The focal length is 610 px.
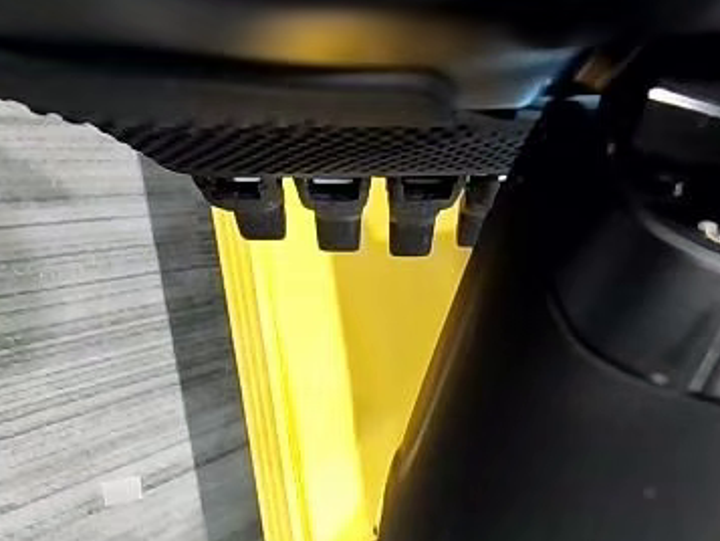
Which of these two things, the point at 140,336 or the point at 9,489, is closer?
the point at 9,489

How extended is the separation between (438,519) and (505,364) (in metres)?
0.023

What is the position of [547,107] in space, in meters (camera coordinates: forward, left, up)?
(0.067, -0.021, 0.018)

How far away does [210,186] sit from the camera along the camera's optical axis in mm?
136

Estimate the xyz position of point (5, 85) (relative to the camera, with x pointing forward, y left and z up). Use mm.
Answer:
(66, 37, 19)

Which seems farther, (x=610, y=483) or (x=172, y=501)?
(x=172, y=501)

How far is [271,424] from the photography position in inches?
21.41

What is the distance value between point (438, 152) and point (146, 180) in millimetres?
625

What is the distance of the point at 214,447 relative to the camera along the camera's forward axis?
72.2 cm

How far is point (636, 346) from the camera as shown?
2.26 inches

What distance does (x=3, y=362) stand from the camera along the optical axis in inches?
22.17

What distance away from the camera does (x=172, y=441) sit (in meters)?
0.684

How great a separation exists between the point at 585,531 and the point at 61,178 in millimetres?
627

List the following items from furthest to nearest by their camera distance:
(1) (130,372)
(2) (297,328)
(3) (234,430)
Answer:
(3) (234,430) → (1) (130,372) → (2) (297,328)

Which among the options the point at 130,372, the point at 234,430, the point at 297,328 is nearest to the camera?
the point at 297,328

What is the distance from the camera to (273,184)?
0.146 meters

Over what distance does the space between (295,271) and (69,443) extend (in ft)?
0.945

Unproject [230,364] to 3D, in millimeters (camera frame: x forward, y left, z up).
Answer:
(739, 154, -113)

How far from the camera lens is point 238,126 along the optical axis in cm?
7.9

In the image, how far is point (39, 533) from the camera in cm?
58.3

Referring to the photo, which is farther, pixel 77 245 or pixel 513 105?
pixel 77 245

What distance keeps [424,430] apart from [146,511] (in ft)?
2.217

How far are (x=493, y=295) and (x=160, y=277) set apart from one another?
0.650 meters
